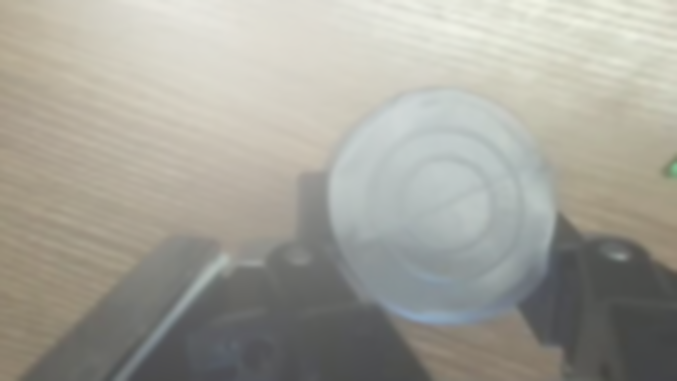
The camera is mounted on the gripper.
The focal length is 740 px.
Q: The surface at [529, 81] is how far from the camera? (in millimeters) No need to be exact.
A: 278
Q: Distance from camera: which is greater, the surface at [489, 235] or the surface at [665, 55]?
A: surface at [665, 55]
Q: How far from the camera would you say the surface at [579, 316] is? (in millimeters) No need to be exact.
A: 127
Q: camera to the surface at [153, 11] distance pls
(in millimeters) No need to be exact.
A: 272
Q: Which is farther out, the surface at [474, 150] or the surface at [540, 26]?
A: surface at [540, 26]
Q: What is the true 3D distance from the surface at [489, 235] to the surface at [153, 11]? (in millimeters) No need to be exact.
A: 177
